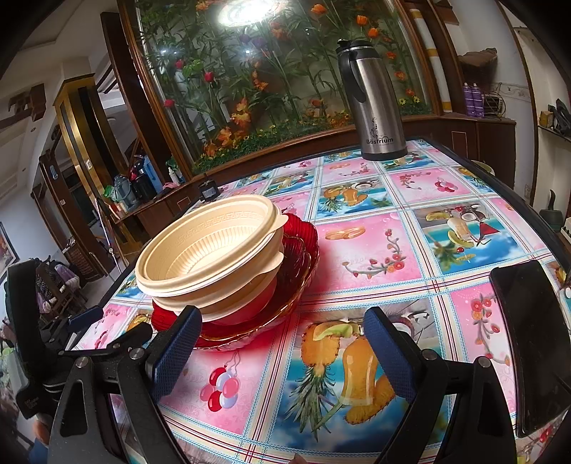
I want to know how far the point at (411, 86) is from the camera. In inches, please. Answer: 35.4 in
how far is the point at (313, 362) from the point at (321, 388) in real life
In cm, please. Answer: 2.5 cm
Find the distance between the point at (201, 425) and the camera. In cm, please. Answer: 13.1 cm
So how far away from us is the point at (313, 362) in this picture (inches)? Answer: 6.3 in
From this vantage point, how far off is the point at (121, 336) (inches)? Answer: 5.4 in
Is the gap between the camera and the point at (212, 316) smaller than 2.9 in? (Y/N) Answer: N
